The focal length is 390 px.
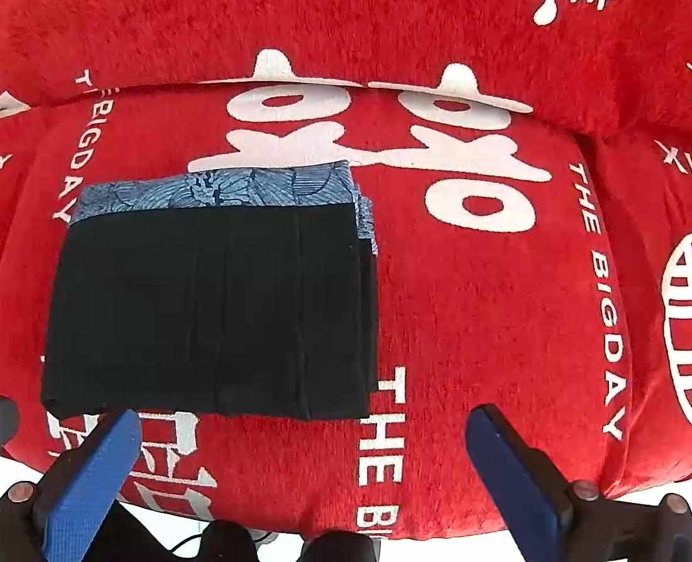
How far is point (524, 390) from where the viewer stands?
31.9cm

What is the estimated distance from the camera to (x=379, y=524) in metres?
0.32

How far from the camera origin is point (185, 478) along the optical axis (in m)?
0.31

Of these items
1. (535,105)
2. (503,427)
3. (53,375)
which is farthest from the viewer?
(535,105)

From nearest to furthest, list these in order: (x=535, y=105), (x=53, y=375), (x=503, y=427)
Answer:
(x=503, y=427)
(x=53, y=375)
(x=535, y=105)

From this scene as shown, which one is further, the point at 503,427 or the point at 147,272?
the point at 147,272

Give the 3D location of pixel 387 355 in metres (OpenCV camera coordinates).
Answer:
(0.035, 0.062, 0.320)

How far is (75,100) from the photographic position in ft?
1.42

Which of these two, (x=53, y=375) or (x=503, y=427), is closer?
(x=503, y=427)

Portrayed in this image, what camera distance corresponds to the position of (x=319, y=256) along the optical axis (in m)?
0.29

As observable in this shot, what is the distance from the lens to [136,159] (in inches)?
15.51

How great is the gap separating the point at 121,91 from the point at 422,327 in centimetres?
49.5

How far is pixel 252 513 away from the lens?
31.2cm

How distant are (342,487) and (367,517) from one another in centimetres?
4.5

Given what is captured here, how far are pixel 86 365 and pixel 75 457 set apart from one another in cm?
23.7

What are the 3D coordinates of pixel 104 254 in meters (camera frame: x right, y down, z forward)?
(-0.205, -0.025, 0.286)

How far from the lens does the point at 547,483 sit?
0.252ft

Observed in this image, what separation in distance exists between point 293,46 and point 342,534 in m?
0.50

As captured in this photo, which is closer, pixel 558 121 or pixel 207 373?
pixel 207 373

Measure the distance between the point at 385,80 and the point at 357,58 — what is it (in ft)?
0.12

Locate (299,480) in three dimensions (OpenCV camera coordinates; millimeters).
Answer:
(-38, 174, 307)

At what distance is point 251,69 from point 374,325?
31.3cm

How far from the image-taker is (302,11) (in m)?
0.32
